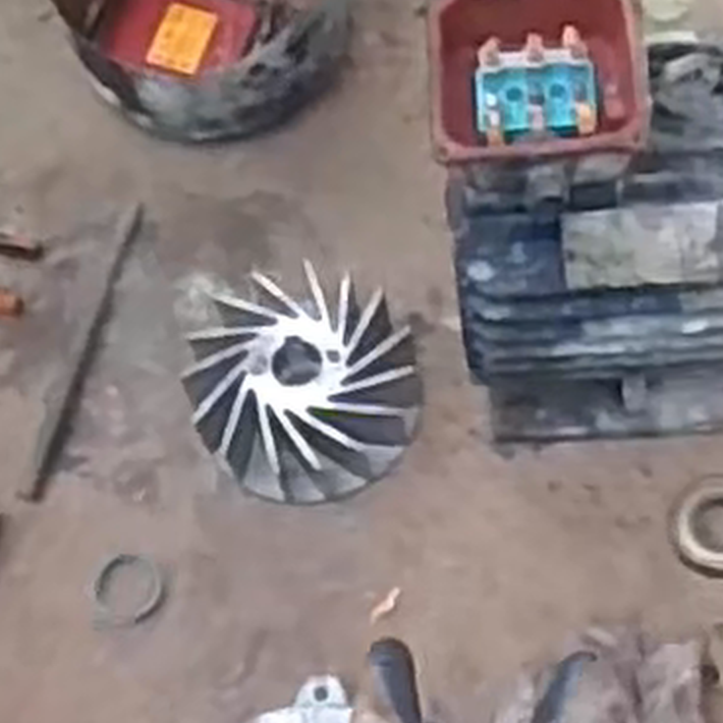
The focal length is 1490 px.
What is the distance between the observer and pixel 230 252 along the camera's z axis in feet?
3.219

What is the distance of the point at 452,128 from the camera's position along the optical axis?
761 millimetres

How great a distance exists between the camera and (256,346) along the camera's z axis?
893 millimetres

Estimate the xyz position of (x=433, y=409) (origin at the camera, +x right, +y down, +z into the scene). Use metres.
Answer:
(0.045, 0.030, 0.924)

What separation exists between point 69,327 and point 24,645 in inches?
8.45

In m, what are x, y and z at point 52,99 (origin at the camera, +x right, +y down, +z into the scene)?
(-0.210, -0.178, 1.048)

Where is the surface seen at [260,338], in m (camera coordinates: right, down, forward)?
(-0.060, -0.013, 0.895)

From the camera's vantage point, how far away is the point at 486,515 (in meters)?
0.889

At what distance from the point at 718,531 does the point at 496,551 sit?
0.131 meters

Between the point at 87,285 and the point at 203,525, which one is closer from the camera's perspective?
the point at 203,525

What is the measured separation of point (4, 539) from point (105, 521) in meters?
0.062

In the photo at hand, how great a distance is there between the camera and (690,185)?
0.766m

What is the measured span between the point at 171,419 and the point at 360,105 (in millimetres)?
260

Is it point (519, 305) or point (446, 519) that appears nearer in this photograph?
point (519, 305)

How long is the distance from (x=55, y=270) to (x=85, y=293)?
2.6cm

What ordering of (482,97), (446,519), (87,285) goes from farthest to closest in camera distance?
(87,285), (446,519), (482,97)

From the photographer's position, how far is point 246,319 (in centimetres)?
91.4

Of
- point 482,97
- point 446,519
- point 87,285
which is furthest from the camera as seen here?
point 87,285

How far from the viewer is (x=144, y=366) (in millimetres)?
960

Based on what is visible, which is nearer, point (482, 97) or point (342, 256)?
point (482, 97)

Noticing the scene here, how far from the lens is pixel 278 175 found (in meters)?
1.011

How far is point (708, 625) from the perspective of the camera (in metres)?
0.835

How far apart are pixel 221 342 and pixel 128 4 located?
289 mm
